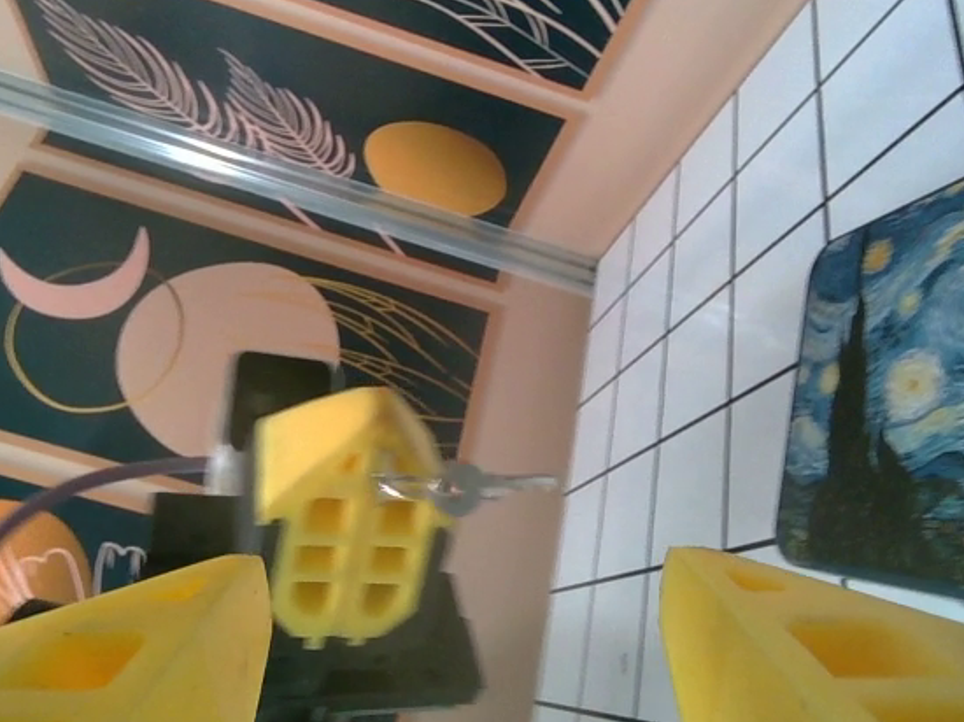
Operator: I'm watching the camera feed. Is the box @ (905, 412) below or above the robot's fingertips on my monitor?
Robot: above
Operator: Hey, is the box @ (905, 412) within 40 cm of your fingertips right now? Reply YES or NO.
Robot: YES
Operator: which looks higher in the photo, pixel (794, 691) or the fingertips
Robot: the fingertips
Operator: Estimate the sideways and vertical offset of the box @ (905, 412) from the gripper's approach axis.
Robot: right 14.0 cm / down 4.6 cm
